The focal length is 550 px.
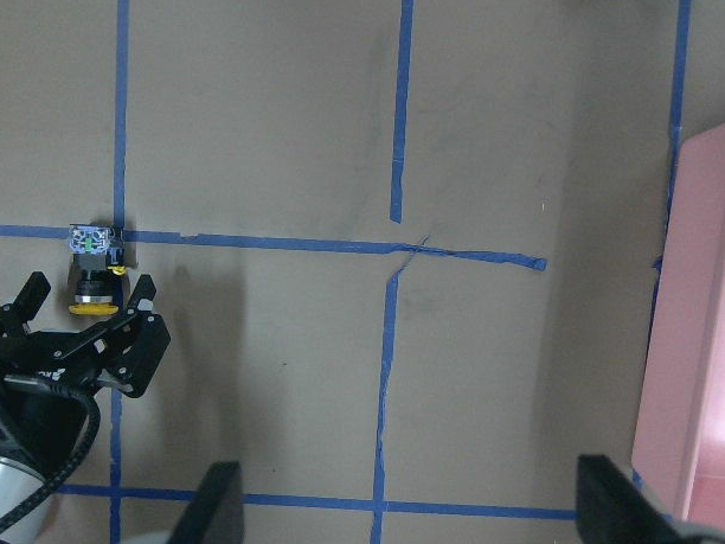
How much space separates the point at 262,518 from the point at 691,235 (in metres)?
0.444

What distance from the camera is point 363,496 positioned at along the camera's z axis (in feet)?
1.656

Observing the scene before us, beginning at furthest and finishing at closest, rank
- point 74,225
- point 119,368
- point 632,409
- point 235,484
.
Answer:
point 632,409 → point 74,225 → point 119,368 → point 235,484

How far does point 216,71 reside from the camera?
470mm

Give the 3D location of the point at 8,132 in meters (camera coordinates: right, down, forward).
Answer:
(-0.307, -0.121, 0.476)

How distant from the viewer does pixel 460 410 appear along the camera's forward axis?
0.497 m

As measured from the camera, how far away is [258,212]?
1.579 feet

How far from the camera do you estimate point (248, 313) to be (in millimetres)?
490

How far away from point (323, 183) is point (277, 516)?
0.308 m

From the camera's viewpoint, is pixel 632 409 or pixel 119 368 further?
pixel 632 409

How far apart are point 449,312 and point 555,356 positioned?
0.103 meters

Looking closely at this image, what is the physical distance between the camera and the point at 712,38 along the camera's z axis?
46.3cm

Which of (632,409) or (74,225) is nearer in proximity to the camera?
(74,225)

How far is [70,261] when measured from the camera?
1.598 ft

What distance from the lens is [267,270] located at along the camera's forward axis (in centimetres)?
48.6

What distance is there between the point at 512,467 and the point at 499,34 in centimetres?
38.1

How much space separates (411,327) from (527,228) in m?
0.134

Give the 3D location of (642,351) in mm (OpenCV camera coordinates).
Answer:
(251, 71, 490)

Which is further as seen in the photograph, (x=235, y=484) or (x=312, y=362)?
(x=312, y=362)

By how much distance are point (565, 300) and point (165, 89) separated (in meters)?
0.394

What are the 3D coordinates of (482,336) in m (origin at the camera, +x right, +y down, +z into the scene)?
(0.107, 0.057, 0.490)

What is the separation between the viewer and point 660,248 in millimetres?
481

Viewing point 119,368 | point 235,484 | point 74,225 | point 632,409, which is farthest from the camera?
point 632,409
